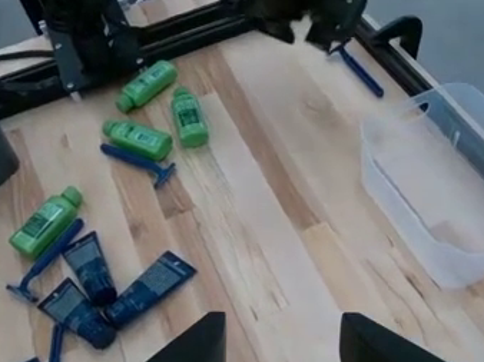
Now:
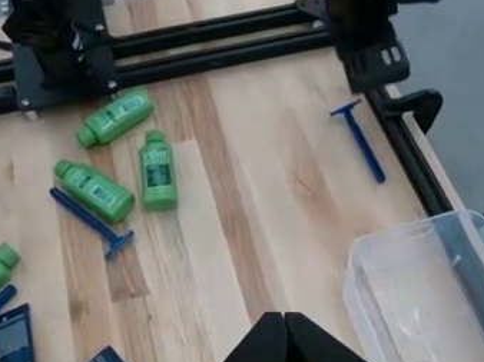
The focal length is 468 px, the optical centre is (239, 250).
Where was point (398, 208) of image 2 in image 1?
[399, 112]
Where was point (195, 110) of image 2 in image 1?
[211, 72]
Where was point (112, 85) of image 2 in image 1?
[139, 61]
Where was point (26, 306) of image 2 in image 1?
[94, 233]
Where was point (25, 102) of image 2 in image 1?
[70, 85]
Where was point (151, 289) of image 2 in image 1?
[196, 204]
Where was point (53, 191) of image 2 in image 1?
[103, 146]
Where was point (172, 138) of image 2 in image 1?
[196, 94]
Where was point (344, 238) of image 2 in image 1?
[356, 141]
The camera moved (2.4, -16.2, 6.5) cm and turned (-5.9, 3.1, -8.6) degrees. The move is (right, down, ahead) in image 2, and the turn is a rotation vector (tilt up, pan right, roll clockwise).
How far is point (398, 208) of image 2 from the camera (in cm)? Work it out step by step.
In image 1: (399, 112)
Lens distortion: small
With the camera's turn undone = (399, 112) rotated by (5.9, -3.1, 8.6) degrees = (399, 85)
Parallax in y = 85 - 208 = -123 px
Pixels from centre = 85 - 250 = -165 px
Depth = (focal length · move down - pixels from centre · move ahead) / parallax = (468 · (-16.2) - (-165) · 6.5) / (-123) = (-7581.6 - (-1072.5)) / (-123) = -6509.1 / (-123) = 52.9 cm
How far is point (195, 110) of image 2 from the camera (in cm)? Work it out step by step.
In image 1: (211, 72)
Lens distortion: small
With the camera's turn undone = (211, 72) rotated by (5.9, -3.1, 8.6) degrees = (216, 10)
Parallax in y = 10 - 110 = -100 px
Pixels from centre = 10 - 250 = -240 px
Depth = (focal length · move down - pixels from centre · move ahead) / parallax = (468 · (-16.2) - (-240) · 6.5) / (-100) = (-7581.6 - (-1560)) / (-100) = -6021.6 / (-100) = 60.2 cm
